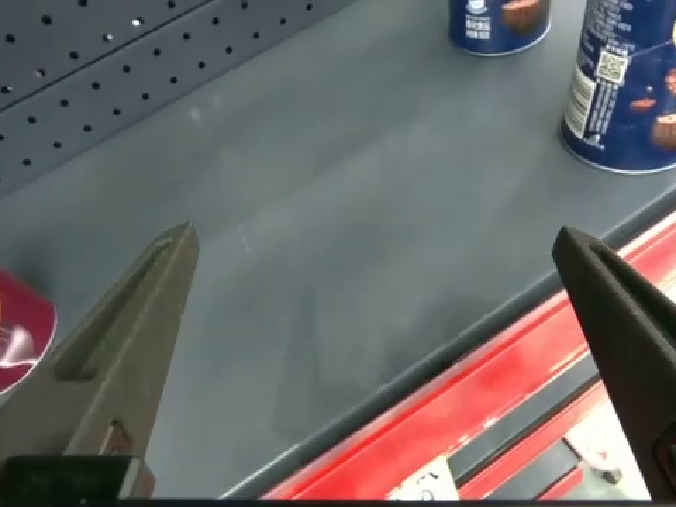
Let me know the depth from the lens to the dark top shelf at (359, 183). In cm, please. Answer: 25.9
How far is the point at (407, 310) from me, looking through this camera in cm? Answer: 20.4
